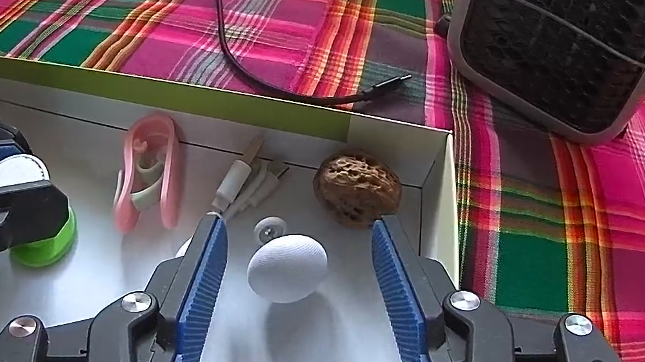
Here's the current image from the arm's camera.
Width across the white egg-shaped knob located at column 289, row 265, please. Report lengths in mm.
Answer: roughly 25 millimetres
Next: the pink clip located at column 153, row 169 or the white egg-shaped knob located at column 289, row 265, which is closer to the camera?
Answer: Going with the white egg-shaped knob.
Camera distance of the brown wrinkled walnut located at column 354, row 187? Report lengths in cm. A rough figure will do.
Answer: Close to 13 centimetres.
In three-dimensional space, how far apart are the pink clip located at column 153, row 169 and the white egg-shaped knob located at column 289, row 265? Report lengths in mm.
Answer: Somewhere around 65 millimetres.
